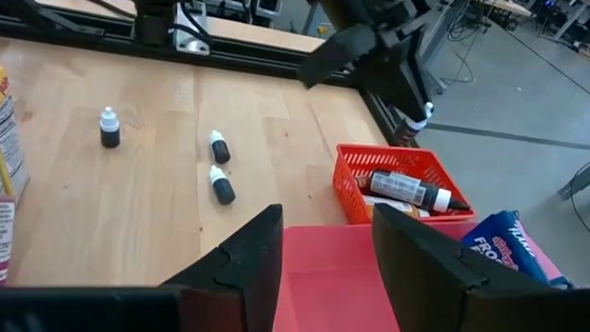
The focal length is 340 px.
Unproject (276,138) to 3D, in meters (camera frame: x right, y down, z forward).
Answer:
(-0.026, -0.038, 0.475)

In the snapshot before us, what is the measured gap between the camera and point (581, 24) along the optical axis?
519.4cm

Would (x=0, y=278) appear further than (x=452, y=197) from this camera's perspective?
No

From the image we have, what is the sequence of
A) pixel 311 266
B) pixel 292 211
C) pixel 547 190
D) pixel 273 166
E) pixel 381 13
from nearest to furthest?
pixel 381 13 < pixel 311 266 < pixel 292 211 < pixel 273 166 < pixel 547 190

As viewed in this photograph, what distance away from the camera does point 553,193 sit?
2263 millimetres

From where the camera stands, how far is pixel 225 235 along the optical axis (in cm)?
34.6

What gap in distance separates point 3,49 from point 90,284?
1.172ft

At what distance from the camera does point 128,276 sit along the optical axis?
0.950ft

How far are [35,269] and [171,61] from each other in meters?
0.351

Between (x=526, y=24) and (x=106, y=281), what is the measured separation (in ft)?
22.448

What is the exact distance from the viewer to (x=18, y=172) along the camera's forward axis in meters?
0.289

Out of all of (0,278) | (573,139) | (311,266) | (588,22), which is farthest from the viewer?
(588,22)

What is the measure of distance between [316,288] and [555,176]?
2.795m

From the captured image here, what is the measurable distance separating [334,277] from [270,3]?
80.36 inches

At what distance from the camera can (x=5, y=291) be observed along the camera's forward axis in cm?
3.5

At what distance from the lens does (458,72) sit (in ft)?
10.700

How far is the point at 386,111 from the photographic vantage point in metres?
0.583

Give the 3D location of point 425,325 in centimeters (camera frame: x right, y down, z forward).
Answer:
(2.8, 3.4, 7.4)

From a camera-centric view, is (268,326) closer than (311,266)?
Yes

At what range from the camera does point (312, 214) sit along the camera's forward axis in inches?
15.78

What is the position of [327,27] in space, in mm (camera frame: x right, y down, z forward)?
(276, -1191, 2909)

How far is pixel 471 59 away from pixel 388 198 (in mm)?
3878

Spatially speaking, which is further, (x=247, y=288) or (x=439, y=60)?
(x=439, y=60)
